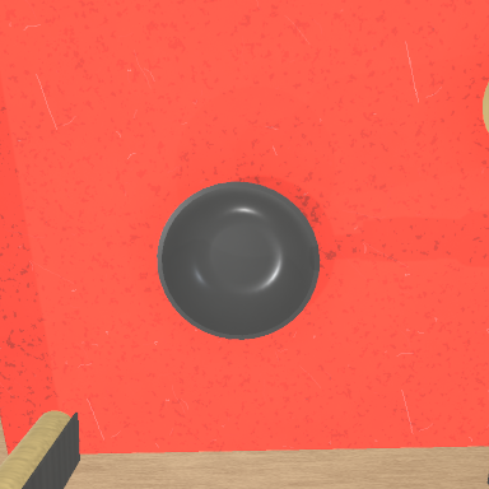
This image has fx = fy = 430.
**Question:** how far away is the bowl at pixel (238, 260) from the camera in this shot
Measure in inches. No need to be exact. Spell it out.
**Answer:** Eleven inches

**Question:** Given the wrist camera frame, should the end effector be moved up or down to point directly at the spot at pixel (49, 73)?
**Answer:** Up

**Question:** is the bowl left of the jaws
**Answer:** Yes

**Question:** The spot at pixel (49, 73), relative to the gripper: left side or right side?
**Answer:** Left

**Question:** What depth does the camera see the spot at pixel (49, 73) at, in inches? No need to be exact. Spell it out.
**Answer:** Ten inches

